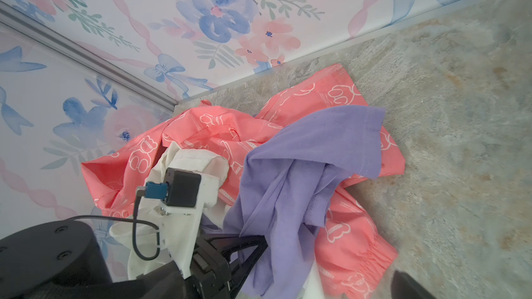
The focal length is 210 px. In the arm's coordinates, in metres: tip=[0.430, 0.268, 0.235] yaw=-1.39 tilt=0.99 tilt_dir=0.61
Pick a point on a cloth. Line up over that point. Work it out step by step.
Cloth: pixel (219, 129)
Going straight down, the gripper lands at: (373, 266)
Gap right in the image ~ -0.207 m
Gap up in the image ~ 0.199 m
Image right, in the arm's axes = (cos(yaw), sin(yaw)) = (cos(-1.39), sin(-1.39)) = (0.180, -0.984)
Image up, in the arm's axes = (-sin(yaw), cos(yaw)) = (0.984, 0.180)
Move = gap right * image right + gap up * image up = -0.207 * (0.180, -0.984) + 0.199 * (0.984, 0.180) = (0.159, 0.240) m
New position = tip + move = (0.430, 0.268) + (0.159, 0.240) = (0.589, 0.508) m
Length of the move = sqrt(0.159**2 + 0.240**2) = 0.288 m
Lined up already (within 0.02 m)? 0.288 >= 0.02, so no
